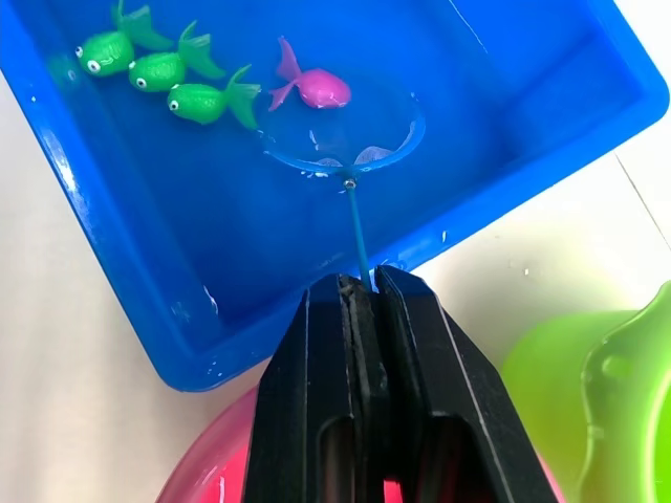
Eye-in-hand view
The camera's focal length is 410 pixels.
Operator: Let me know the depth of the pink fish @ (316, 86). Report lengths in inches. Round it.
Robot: 7 inches
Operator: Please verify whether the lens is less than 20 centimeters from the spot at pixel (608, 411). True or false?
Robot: true
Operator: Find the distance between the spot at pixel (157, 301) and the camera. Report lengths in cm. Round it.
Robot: 10 centimeters
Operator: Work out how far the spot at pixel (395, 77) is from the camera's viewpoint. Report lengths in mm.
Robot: 212 millimeters
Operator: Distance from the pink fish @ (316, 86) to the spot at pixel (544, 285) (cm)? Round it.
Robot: 16 centimeters
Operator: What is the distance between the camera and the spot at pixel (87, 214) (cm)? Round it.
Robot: 10 centimeters
